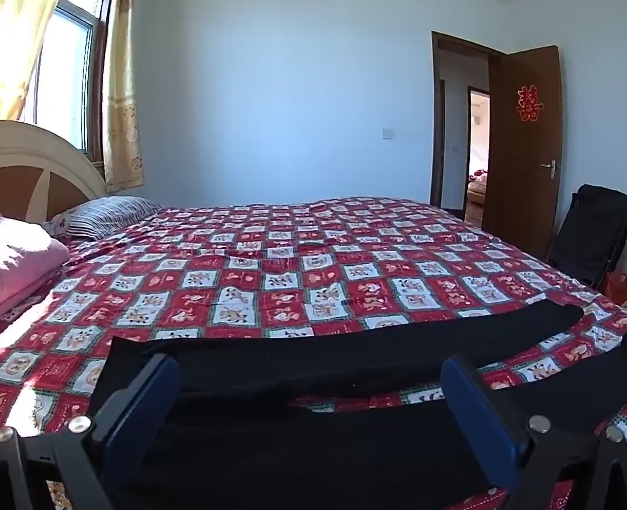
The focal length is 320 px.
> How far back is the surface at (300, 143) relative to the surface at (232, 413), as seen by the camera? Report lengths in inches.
82.4 inches
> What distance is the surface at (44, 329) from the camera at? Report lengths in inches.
17.2 inches
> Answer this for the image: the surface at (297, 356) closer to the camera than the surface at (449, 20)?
yes
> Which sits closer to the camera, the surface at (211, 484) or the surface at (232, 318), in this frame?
the surface at (211, 484)
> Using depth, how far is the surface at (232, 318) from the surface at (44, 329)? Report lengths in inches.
15.7 inches
